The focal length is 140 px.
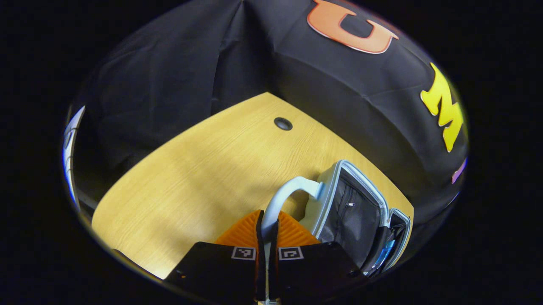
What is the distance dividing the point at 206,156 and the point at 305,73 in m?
0.347

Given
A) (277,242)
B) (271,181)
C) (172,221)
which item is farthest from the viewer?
(271,181)

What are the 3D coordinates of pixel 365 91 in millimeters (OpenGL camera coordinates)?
(258, 195, -261)

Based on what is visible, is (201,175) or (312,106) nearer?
(201,175)

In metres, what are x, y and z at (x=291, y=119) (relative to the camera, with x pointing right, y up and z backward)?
(0.054, 0.104, -0.341)

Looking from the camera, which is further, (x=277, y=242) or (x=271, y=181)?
(x=271, y=181)

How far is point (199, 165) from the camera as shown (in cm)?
18.0

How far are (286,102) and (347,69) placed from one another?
0.222 metres

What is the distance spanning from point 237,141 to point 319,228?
0.658 ft

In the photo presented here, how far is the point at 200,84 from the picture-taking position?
350 mm

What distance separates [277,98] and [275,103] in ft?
0.120

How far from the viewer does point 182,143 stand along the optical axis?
0.188 m

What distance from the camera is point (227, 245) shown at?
0.233 feet

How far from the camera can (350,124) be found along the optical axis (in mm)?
350

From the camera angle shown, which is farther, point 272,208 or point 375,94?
point 375,94

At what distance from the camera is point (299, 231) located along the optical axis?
0.302 feet

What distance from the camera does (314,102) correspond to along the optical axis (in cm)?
35.8

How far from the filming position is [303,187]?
0.157 m

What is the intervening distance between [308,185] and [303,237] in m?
0.088

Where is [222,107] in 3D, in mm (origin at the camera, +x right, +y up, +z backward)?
(-191, 209, -476)

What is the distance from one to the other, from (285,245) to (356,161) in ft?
1.246

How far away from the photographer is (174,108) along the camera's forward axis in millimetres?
363

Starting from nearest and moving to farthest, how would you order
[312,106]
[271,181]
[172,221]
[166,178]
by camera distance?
[172,221] < [166,178] < [271,181] < [312,106]
